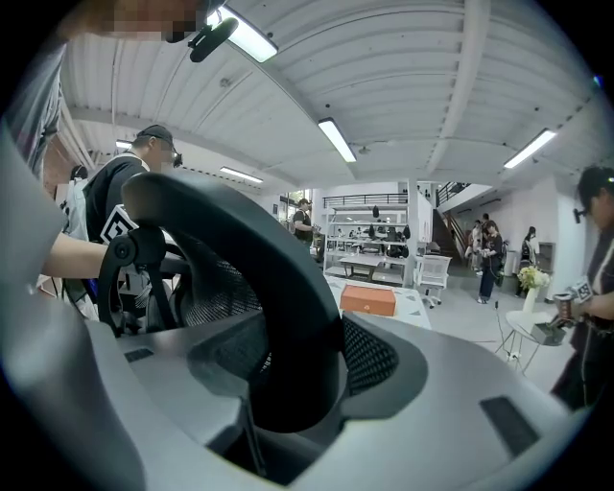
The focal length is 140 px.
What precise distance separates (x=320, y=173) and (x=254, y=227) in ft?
14.48

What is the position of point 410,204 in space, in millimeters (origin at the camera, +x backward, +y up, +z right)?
(-3029, 924, 2484)

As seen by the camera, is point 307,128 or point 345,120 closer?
point 345,120

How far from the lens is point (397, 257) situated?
3.43 meters

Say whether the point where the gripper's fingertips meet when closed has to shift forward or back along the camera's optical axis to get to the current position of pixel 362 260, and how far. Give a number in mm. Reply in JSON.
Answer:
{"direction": "forward", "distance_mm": 2640}

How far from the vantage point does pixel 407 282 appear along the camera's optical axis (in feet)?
9.62

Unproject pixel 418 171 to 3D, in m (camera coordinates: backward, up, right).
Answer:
(-2.829, 1.761, 2.727)

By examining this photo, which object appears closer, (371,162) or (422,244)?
(371,162)

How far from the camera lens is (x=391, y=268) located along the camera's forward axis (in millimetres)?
3873

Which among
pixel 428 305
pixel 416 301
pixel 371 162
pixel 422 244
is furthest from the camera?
pixel 422 244

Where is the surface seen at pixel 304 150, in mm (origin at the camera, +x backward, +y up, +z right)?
(-2768, 1970, -65)

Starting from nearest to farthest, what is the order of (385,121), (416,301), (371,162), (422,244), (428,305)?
(416,301) < (385,121) < (428,305) < (371,162) < (422,244)

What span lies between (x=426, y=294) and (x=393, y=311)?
2.46 m

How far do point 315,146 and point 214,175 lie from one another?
3.39 meters

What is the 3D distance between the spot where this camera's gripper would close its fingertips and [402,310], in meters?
0.74

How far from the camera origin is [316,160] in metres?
3.25

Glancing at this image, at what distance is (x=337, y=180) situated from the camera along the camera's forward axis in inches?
161.12

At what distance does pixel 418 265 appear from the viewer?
2.37 m

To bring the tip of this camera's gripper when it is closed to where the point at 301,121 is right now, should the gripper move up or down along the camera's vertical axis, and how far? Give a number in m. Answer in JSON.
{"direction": "up", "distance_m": 1.957}

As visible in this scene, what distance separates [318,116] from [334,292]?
7.673ft

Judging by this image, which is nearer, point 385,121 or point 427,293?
point 385,121

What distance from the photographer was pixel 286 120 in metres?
1.85

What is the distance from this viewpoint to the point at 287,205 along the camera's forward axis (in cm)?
599.7

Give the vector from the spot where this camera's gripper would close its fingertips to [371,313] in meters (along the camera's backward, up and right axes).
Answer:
(-0.480, -0.265, 0.296)

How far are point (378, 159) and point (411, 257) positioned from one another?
2.36 m

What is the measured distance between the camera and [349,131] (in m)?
2.05

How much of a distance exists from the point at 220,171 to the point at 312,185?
2904 millimetres
